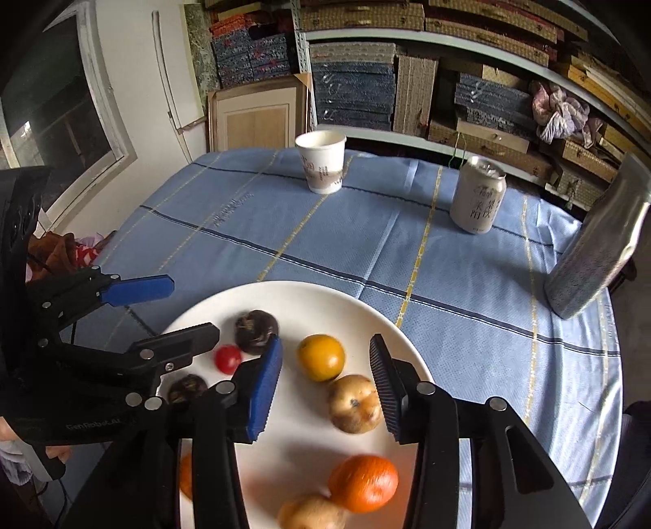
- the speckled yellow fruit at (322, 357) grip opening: 3.4 cm
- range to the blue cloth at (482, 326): 21.7 cm
